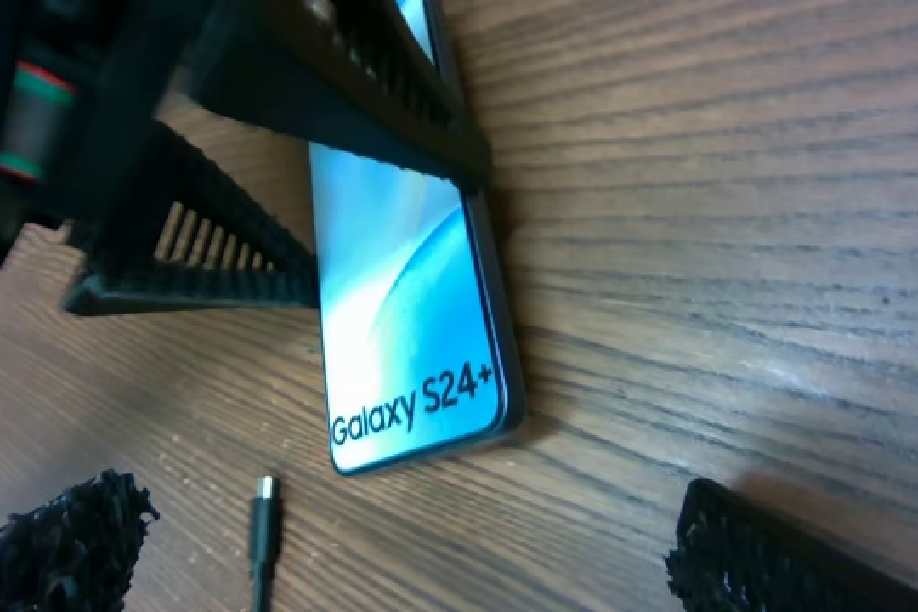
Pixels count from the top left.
Moving forward 7 cm along where it's aimed, does the hand stay short of the phone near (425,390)? (yes/no)
No

Give the lateral move that would center the gripper on the phone. [centimetres]
Right by 0.3 cm

